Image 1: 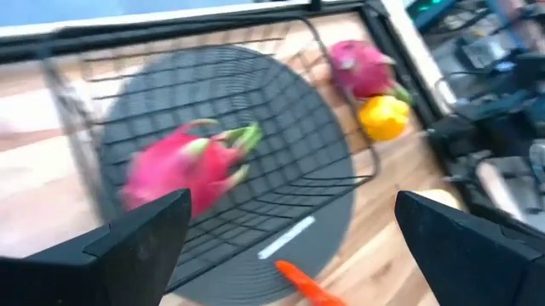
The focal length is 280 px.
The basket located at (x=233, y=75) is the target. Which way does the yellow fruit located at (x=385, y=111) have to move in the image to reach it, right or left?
Left.
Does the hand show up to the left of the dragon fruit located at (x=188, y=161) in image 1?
No.
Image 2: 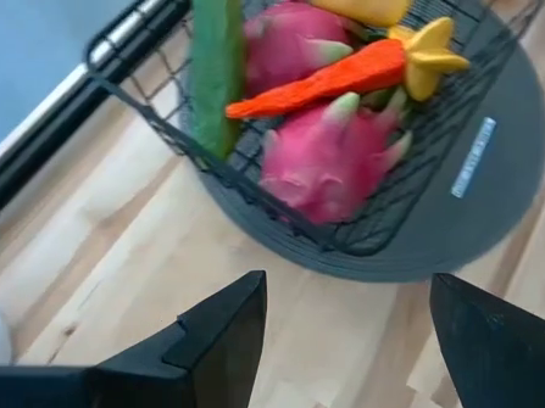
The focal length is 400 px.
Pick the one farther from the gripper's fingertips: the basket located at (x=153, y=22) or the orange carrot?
The basket.
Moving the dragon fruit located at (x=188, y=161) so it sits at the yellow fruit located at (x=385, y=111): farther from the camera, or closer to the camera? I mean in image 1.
Farther.
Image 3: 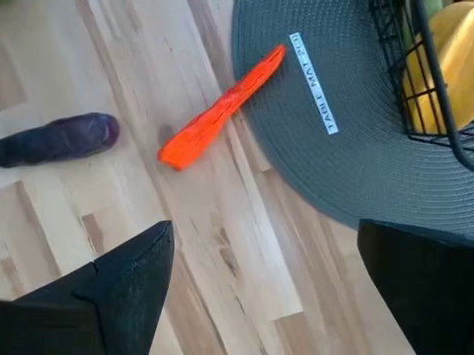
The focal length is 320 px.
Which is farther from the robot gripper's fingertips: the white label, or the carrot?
The white label.
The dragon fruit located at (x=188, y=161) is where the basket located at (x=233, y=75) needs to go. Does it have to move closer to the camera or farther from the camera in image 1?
Closer.
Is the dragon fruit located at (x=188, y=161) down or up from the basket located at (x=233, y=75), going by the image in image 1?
Down.
